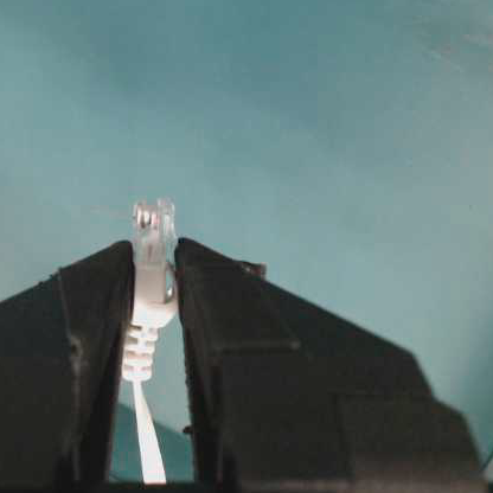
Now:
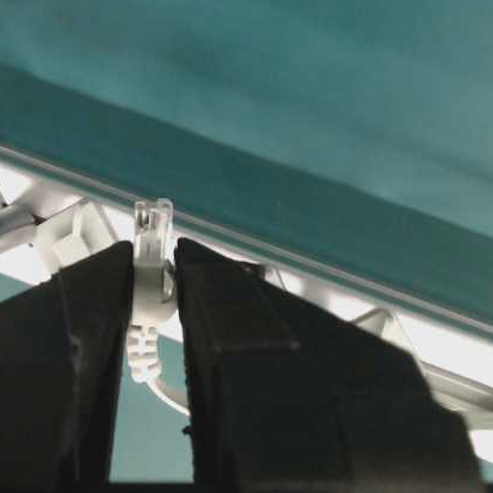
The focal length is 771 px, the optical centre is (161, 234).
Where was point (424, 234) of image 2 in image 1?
hidden
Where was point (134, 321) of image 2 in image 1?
moved
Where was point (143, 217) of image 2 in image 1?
moved
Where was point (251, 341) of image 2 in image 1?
on the gripper
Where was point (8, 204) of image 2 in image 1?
out of view
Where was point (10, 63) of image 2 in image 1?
out of view
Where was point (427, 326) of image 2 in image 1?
out of view
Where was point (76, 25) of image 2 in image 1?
out of view
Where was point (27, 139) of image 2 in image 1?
out of view
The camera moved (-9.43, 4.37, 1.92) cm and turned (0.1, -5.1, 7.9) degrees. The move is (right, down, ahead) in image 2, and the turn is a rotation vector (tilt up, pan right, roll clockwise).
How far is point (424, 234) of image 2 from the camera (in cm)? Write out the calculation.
Same point in image 1: hidden, so can't triangulate
Depth ~ 21.5 cm
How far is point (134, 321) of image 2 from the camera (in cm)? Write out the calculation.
Same point in image 1: it moved, so can't triangulate
Depth ~ 16.2 cm
